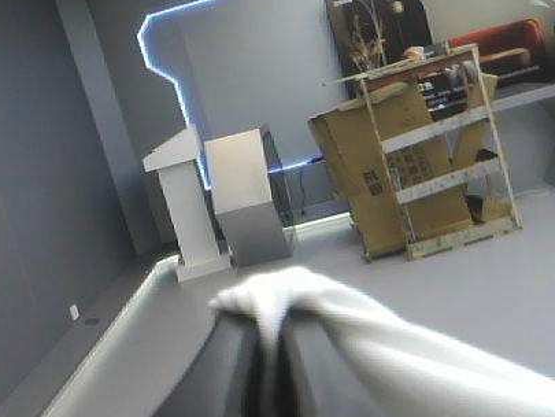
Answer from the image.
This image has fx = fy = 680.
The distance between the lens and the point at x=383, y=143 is 4.22 metres.
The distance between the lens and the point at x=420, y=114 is 4.24 metres.
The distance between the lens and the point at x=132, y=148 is 5.75 metres.
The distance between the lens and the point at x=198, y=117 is 5.55 metres.
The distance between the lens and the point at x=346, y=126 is 4.28 metres.
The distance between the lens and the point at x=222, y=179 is 4.85 metres.
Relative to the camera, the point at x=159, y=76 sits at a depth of 5.57 metres.
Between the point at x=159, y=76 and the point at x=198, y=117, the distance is 0.47 metres.
